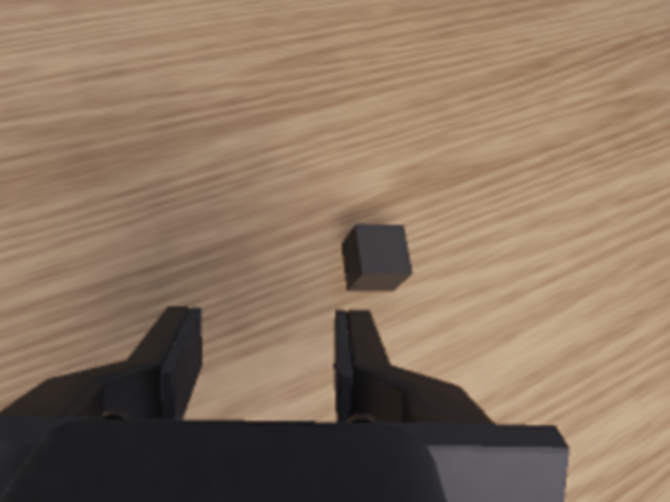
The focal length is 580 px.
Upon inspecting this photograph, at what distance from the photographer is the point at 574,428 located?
0.807 feet

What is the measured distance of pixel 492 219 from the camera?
0.899 ft

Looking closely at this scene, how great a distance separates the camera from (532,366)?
0.823 ft

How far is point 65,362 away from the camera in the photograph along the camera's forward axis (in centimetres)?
20.2

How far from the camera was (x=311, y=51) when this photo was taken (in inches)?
11.15

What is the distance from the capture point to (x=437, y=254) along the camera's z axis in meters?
0.26

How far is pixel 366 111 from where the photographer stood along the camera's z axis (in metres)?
0.28

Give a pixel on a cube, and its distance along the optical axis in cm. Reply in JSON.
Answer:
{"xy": [375, 258], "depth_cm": 22.6}

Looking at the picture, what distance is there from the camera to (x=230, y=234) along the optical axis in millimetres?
235
